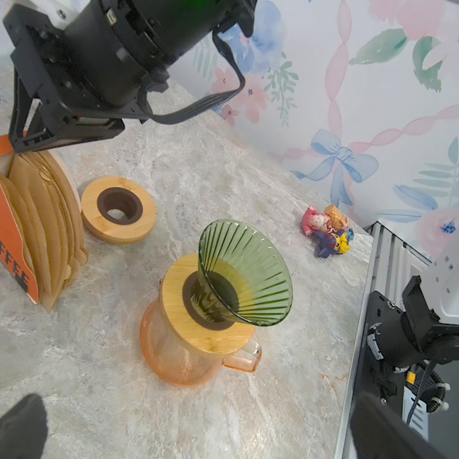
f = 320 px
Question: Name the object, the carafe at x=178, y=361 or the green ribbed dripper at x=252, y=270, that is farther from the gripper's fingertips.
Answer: The carafe.

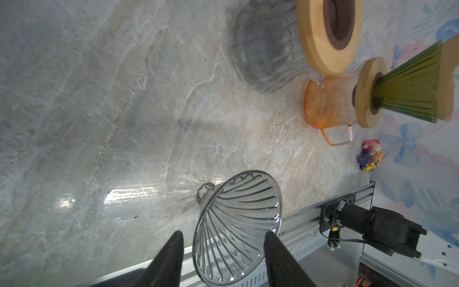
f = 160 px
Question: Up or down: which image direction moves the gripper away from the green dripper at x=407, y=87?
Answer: Down.

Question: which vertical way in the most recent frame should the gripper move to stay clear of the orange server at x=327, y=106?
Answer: Down.

